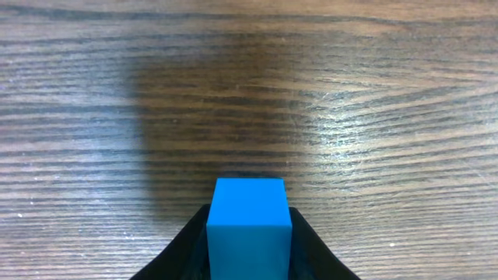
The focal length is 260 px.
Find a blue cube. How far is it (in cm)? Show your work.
Location: (250, 225)
Opposite edges: (207, 229), (291, 229)
Apparent span = 291 - 207 = 84 px
Real span ≈ 2.5 cm
Depth = focal length × real span / apparent span = 260 × 2.5 / 84 = 7.7 cm
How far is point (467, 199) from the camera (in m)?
0.104
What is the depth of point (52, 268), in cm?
11.7
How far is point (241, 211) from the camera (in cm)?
8.0
